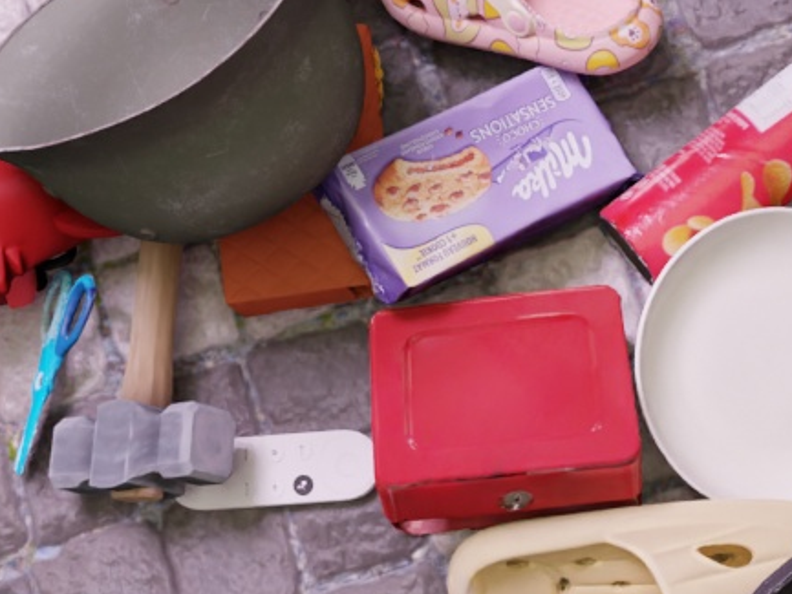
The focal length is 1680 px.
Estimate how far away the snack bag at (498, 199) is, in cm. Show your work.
Edges: (348, 241), (605, 118)
True size across the view ≈ 17.6 cm
Size in pixels = √((605 − 348)² + (241 − 118)²) = 285 px
Depth = focal length × true size / size in pixels = 1680 × 17.6 / 285 = 103.7 cm
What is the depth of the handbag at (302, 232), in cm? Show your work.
Edges: (359, 25), (337, 304)
True size across the view ≈ 18.0 cm
Size in pixels = √((359 − 337)² + (304 − 25)²) = 280 px
Depth = focal length × true size / size in pixels = 1680 × 18.0 / 280 = 108.0 cm
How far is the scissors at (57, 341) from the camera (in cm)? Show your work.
Edges: (87, 268), (11, 467)
True size across the view ≈ 13.4 cm
Size in pixels = √((87 − 11)² + (467 − 268)²) = 213 px
Depth = focal length × true size / size in pixels = 1680 × 13.4 / 213 = 105.7 cm
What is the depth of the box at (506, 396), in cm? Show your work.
Edges: (372, 409), (638, 409)
True size across the view ≈ 15.7 cm
Size in pixels = 638 − 372 = 266 px
Depth = focal length × true size / size in pixels = 1680 × 15.7 / 266 = 99.2 cm
